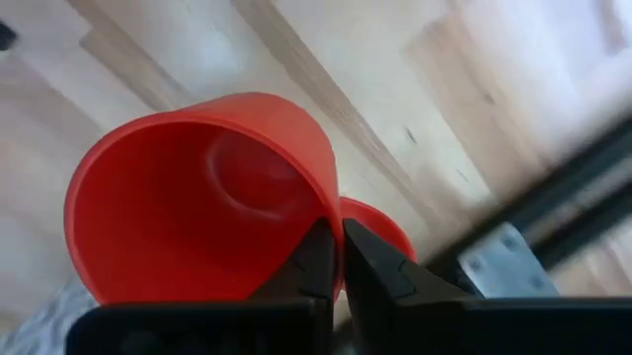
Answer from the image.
The range from the camera to pixel 199,255 is 13.9 centimetres.
Between pixel 554,227 and pixel 119,300, the lens is nearest to pixel 119,300.
The photo places pixel 118,244 at a depth of 11.2 centimetres.
The photo places pixel 230,244 at a depth of 15.0 centimetres.
In this photo, of pixel 577,145 and pixel 138,93, the more distant one is pixel 577,145.
Measured in 3D, the distance from pixel 577,145 to pixel 554,227 is 6.8 centimetres.
The direct distance between pixel 138,93 and pixel 230,244 works out to 12.1 centimetres.
